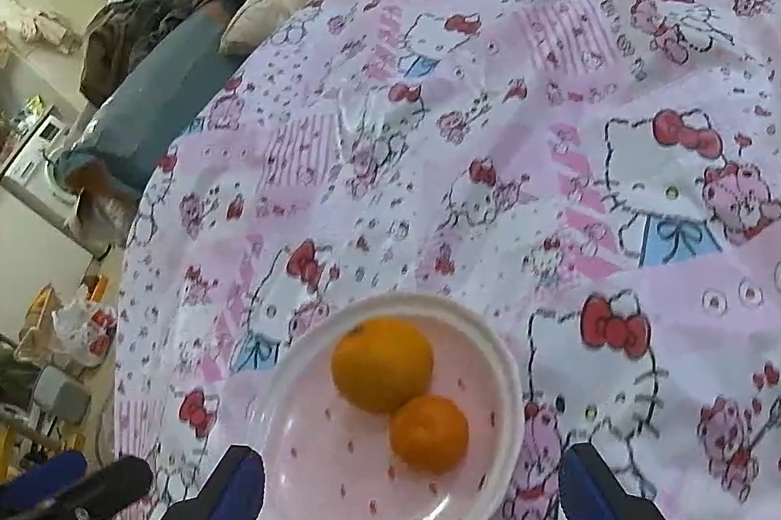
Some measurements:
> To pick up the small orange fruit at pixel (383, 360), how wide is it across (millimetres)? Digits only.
62
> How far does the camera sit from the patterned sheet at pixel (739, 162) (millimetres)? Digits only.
250
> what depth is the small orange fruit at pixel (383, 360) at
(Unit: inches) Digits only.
11.2
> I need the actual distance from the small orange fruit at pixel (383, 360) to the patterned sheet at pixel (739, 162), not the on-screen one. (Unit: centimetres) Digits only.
25.7
